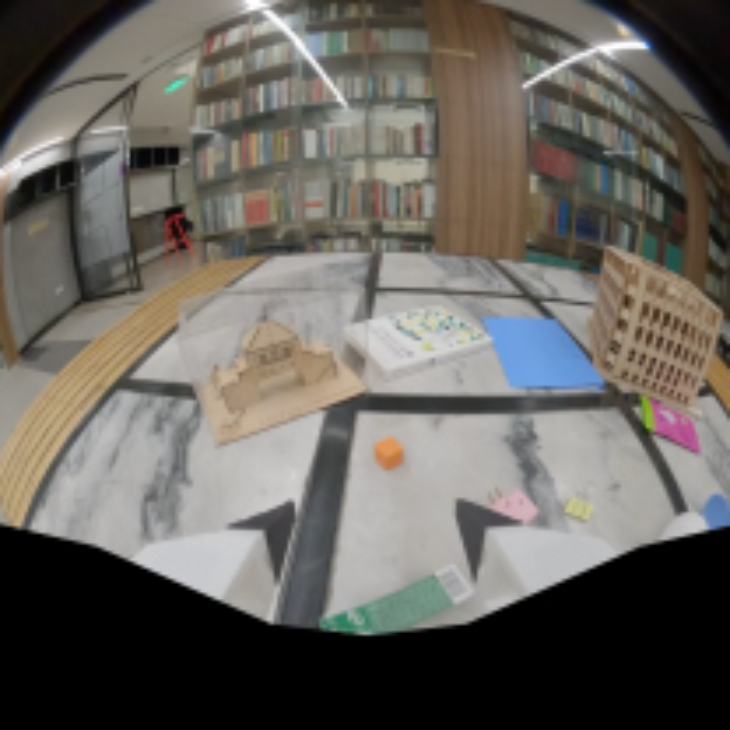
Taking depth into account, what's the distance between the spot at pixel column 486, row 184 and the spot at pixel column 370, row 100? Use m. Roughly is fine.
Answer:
About 1.07 metres
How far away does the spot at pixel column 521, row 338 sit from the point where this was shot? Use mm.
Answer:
About 690 millimetres
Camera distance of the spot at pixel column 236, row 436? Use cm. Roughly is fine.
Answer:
About 44 centimetres
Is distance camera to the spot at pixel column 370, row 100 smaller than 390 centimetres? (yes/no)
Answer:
Yes
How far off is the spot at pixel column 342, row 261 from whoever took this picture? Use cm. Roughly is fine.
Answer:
About 138 centimetres
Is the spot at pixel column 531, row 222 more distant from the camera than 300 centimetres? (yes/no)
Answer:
No
